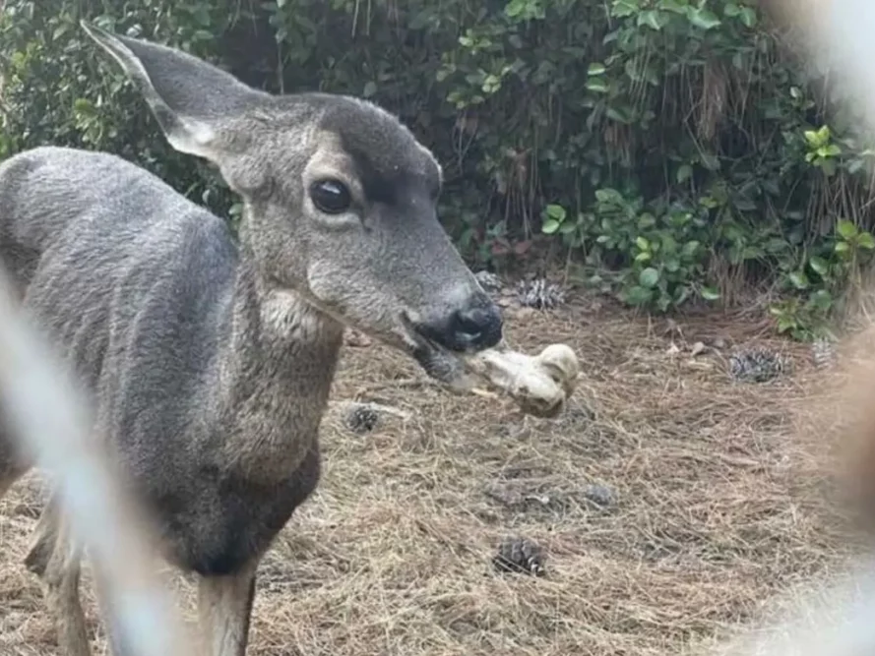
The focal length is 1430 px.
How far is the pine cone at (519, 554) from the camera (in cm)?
451.2
